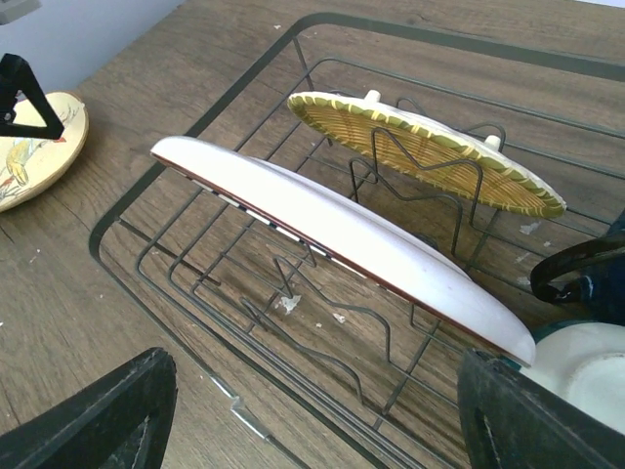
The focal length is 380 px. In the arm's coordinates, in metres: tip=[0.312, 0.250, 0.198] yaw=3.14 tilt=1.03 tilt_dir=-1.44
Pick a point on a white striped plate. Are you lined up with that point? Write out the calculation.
White striped plate: pixel (342, 234)
Spot straight below the gripper: (376, 439)
Offset right in the image ≈ 0.009 m (measured parallel to the ground, though from here the point appears left of the landing spot)
Offset up in the image ≈ 0.035 m
Image right, in the arm's axes = (cos(yaw), sin(yaw)) = (cos(3.14), sin(3.14)) = (-1.000, 0.002)
Image up, in the arm's axes = (-sin(yaw), cos(yaw)) = (-0.002, -1.000)
Move = offset right × image right + offset up × image up = 0.009 × (-1.000, 0.002) + 0.035 × (-0.002, -1.000) = (-0.009, -0.035) m
Goal = tip + move = (0.312, 0.250) + (-0.009, -0.035) = (0.303, 0.215) m
Distance to move = √((-0.009)² + (-0.035)²) = 0.036 m
Lined up (within 0.02 m)? 0.036 ≥ 0.02, so no
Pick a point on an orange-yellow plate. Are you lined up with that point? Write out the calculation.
Orange-yellow plate: pixel (430, 151)
Spot straight below the gripper: (376, 439)
Offset right in the image ≈ 0.055 m
Offset up in the image ≈ 0.155 m
Image right, in the arm's axes = (cos(yaw), sin(yaw)) = (cos(3.14), sin(3.14)) = (-1.000, 0.002)
Image up, in the arm's axes = (-sin(yaw), cos(yaw)) = (-0.002, -1.000)
Move = offset right × image right + offset up × image up = 0.055 × (-1.000, 0.002) + 0.155 × (-0.002, -1.000) = (-0.055, -0.155) m
Goal = tip + move = (0.312, 0.250) + (-0.055, -0.155) = (0.257, 0.095) m
Distance to move = √((-0.055)² + (-0.155)²) = 0.164 m
Lined up (within 0.02 m)? 0.164 ≥ 0.02, so no
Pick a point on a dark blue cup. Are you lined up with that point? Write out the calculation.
Dark blue cup: pixel (591, 278)
Spot straight below the gripper: (376, 439)
Offset right in the image ≈ 0.135 m
Offset up in the image ≈ 0.076 m
Image right, in the arm's axes = (cos(yaw), sin(yaw)) = (cos(3.14), sin(3.14)) = (-1.000, 0.002)
Image up, in the arm's axes = (-sin(yaw), cos(yaw)) = (-0.002, -1.000)
Move = offset right × image right + offset up × image up = 0.135 × (-1.000, 0.002) + 0.076 × (-0.002, -1.000) = (-0.135, -0.076) m
Goal = tip + move = (0.312, 0.250) + (-0.135, -0.076) = (0.177, 0.174) m
Distance to move = √((-0.135)² + (-0.076)²) = 0.155 m
Lined up (within 0.02 m)? 0.155 ≥ 0.02, so no
